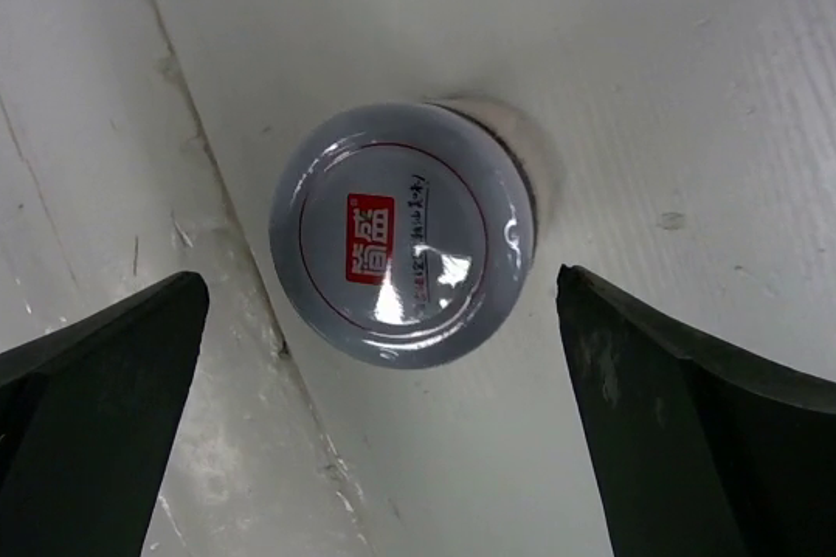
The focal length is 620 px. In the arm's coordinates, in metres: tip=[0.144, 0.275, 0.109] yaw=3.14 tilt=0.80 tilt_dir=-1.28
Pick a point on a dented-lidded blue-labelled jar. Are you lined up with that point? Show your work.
Dented-lidded blue-labelled jar: at (404, 225)
Going straight down, the gripper lands at: (380, 282)
Gap right in the image ≈ 0.010 m
Gap up in the image ≈ 0.016 m
Image right, in the arm's axes = (cos(yaw), sin(yaw)) = (cos(3.14), sin(3.14)) = (-1.000, 0.002)
Image up, in the arm's axes = (-sin(yaw), cos(yaw)) = (-0.002, -1.000)
Move = gap right × image right + gap up × image up = 0.010 × (-1.000, 0.002) + 0.016 × (-0.002, -1.000) = (-0.010, -0.016) m
Goal = tip + move = (0.144, 0.275) + (-0.010, -0.016) = (0.134, 0.259) m
Length of the move = √((-0.010)² + (-0.016)²) = 0.019 m
Lined up (within 0.02 m)? 0.019 < 0.02, so yes
